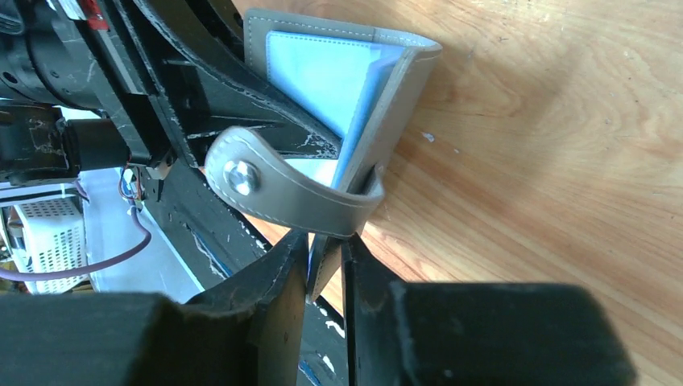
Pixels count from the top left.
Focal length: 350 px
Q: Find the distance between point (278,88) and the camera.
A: 16.9 cm
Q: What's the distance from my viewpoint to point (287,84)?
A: 16.7 cm
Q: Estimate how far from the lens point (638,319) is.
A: 12.5 cm
